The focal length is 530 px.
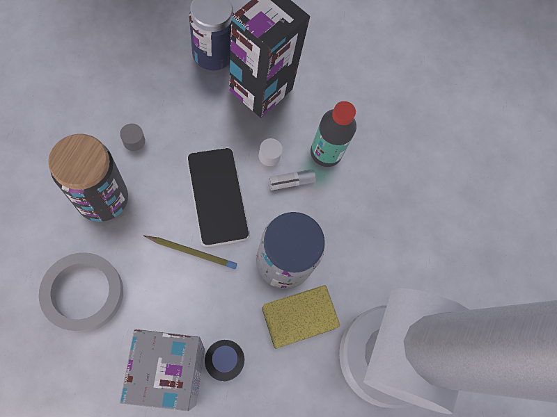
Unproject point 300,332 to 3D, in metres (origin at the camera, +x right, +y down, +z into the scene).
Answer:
(0.030, 0.169, 0.728)

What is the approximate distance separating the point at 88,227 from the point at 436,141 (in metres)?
0.560

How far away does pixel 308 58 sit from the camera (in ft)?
2.959

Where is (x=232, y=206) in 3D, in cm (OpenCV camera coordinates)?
(-6.9, -0.4, 79.7)

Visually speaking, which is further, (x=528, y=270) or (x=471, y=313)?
(x=528, y=270)

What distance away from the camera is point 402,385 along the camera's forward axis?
570 mm

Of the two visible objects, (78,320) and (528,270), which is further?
(528,270)

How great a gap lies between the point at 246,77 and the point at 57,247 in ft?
1.202

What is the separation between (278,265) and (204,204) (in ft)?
0.609

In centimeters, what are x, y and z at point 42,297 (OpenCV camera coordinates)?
(-31.5, 11.8, 71.2)

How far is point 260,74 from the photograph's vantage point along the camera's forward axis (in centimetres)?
75.1

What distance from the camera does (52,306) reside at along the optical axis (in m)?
0.710

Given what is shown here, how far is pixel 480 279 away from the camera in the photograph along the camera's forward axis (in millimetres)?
809

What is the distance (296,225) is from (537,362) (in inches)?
13.58

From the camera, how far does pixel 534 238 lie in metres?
0.840

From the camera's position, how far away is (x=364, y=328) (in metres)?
0.732

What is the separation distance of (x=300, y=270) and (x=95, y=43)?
1.693ft

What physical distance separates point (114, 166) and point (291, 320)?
31.2 centimetres

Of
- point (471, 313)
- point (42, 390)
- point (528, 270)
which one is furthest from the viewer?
point (528, 270)

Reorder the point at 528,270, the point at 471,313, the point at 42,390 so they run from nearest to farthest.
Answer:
1. the point at 471,313
2. the point at 42,390
3. the point at 528,270

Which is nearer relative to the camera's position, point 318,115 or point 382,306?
point 382,306

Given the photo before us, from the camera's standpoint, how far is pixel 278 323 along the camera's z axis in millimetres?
729

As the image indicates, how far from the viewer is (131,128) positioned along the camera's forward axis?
79.9 centimetres
